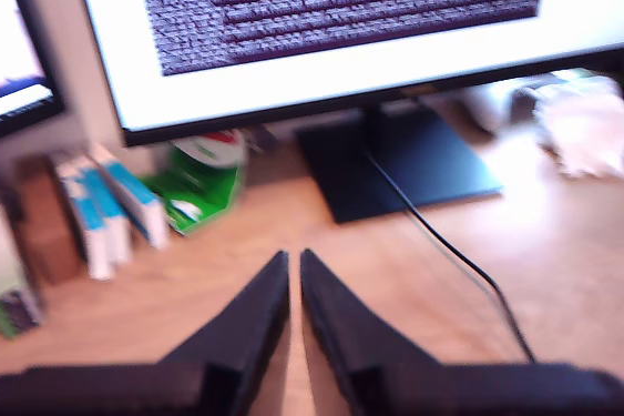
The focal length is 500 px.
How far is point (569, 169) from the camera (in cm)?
54.2
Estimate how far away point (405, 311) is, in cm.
41.4
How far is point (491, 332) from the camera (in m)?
0.391
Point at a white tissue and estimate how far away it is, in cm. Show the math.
Position in the image: (581, 113)
Edge pixels: (579, 80), (581, 176)
Size in the image = sqrt((581 - 579)^2 + (176 - 80)^2) = 96 px
True size ≈ 11.2 cm
Depth = focal length * true size / size in the image = 500 * 11.2 / 96 = 58.3 cm
